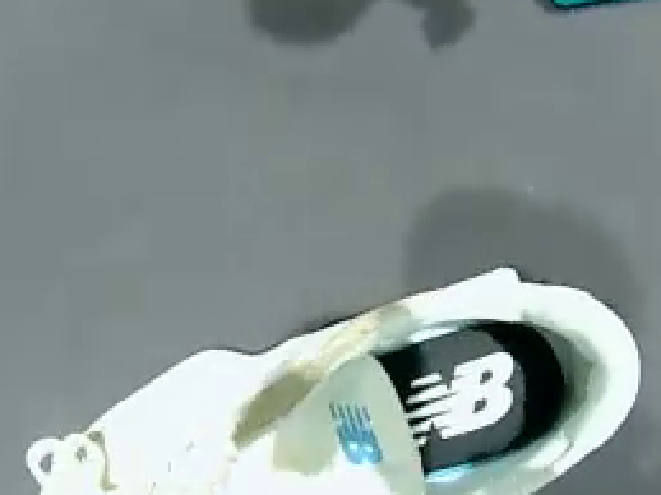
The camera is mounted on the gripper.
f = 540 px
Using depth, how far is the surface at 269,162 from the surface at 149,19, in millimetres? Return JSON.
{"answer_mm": 139}

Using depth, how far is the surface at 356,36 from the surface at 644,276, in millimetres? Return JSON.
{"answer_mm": 209}

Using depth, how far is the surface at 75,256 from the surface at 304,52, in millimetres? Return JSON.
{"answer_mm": 174}

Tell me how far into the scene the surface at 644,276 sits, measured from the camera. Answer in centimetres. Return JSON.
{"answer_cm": 25.4}

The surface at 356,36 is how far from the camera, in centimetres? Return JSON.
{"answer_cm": 29.8}

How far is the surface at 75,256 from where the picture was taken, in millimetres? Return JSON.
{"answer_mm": 293}

